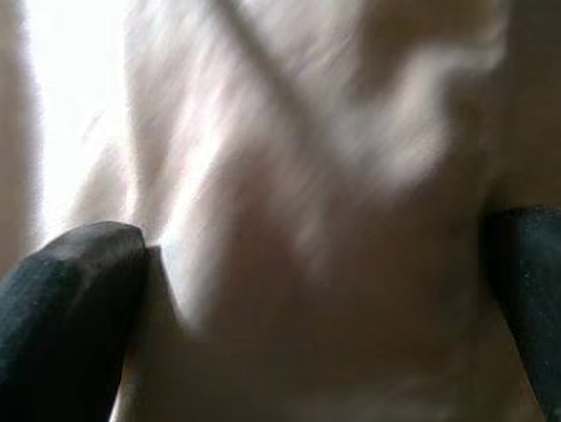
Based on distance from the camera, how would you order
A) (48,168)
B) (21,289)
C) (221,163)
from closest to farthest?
(21,289), (221,163), (48,168)

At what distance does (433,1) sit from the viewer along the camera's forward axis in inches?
3.47

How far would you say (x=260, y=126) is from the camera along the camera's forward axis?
3.58 inches

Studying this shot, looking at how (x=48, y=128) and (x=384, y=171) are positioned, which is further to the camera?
(x=48, y=128)

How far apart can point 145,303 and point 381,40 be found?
6.1cm

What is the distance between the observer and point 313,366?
0.088 meters

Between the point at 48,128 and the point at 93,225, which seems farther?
the point at 48,128

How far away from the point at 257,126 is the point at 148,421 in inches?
2.12

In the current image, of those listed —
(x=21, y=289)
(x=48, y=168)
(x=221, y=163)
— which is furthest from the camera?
(x=48, y=168)

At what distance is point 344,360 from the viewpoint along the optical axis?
8.8cm

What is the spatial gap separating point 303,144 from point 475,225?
0.109 ft

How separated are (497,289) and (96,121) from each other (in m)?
0.085

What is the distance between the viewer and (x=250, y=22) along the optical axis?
0.096 m

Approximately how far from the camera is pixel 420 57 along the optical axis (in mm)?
88

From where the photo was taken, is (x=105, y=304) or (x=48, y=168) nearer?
(x=105, y=304)

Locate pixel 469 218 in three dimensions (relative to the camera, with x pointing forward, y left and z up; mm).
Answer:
(89, -33, -1)

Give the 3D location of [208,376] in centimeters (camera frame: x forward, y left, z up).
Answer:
(8.8, 1.2, -2.8)

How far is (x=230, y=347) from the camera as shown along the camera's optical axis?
0.290 ft

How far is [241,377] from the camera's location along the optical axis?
0.289 feet

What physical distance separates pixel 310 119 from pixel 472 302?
43mm

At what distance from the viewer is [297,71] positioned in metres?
0.091

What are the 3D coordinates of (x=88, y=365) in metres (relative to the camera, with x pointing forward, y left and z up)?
(0.073, 0.027, -0.022)
